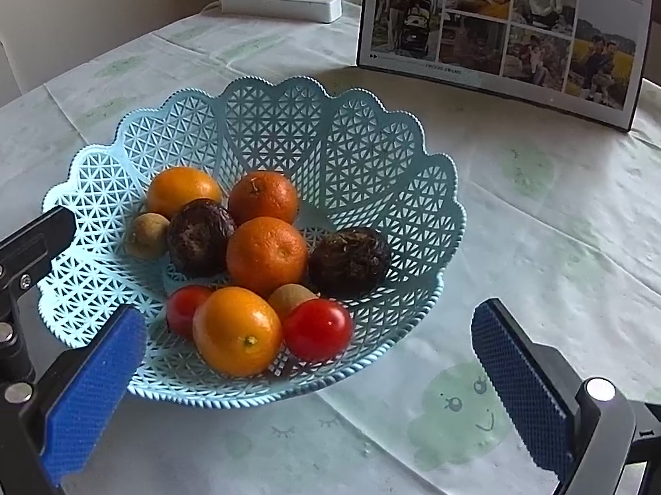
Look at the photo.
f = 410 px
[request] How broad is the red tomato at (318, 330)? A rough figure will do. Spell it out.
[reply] One inch.
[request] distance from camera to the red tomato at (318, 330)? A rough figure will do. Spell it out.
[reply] Six inches.
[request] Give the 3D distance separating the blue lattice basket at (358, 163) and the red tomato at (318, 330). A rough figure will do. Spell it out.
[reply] Five inches.
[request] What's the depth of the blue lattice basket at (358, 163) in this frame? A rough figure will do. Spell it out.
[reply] Ten inches.
